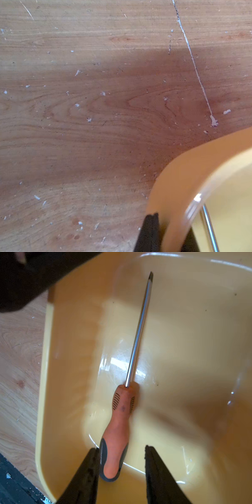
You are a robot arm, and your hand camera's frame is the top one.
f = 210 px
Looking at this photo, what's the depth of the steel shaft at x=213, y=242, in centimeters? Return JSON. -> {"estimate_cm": 14.0}
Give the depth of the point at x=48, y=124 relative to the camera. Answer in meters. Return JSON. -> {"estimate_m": 0.208}
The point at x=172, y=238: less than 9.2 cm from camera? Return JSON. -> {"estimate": true}
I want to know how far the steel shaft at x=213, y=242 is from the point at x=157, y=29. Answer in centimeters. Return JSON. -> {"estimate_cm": 20.0}
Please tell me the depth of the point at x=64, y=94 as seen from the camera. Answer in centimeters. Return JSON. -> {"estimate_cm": 21.3}
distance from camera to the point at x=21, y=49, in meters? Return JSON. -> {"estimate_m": 0.218}
